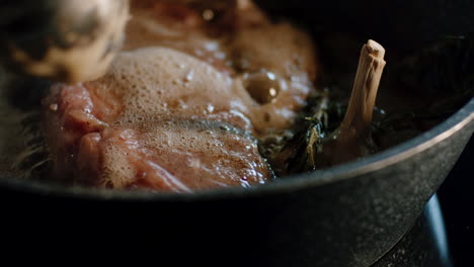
Question: Tell me the distance from the viewpoint to the piece of meat at x=154, y=126. (Unit: mm) Answer in JSON.
Answer: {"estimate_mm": 404}

